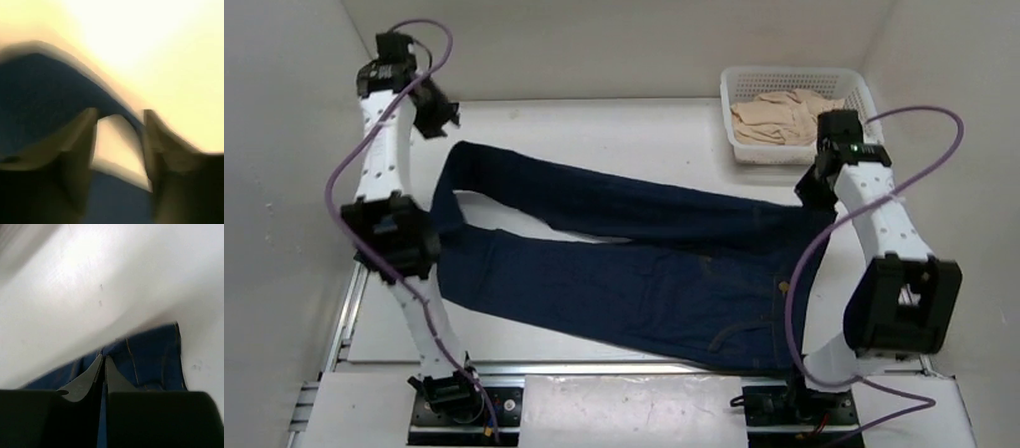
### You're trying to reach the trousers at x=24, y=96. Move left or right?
left

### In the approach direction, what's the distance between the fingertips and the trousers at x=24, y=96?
10.7 centimetres

